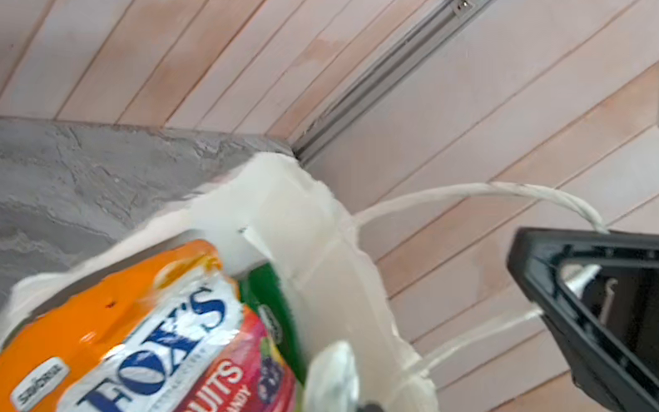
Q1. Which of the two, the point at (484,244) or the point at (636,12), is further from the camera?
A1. The point at (484,244)

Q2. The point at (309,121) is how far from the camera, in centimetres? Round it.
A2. About 87 centimeters

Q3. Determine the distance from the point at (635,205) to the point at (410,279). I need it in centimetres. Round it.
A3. About 32 centimeters

